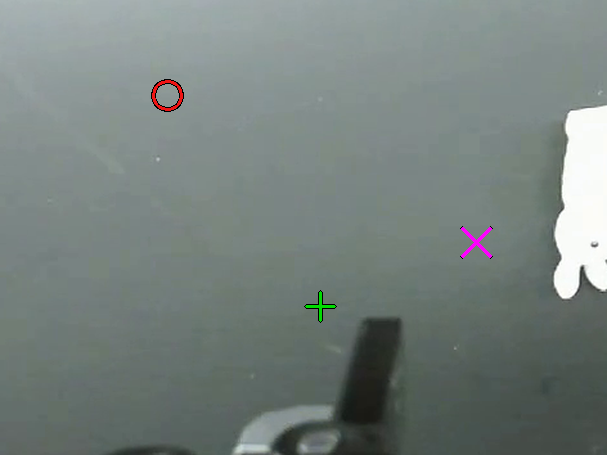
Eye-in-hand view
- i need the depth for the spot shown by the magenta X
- The picture puts the spot shown by the magenta X at a depth of 491mm.
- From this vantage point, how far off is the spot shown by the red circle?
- The camera depth at the spot shown by the red circle is 525mm.
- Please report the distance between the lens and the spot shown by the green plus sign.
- Measured from the camera, the spot shown by the green plus sign is 527mm away.
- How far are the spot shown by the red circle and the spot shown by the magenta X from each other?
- Between the spot shown by the red circle and the spot shown by the magenta X, the distance is 181mm.
